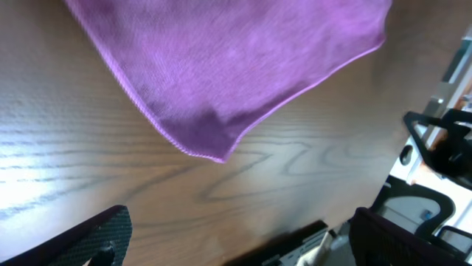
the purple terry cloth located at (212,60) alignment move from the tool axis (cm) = 2.2 left, 3.8 up
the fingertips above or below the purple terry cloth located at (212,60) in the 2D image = below
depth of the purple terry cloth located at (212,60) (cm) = 20.5
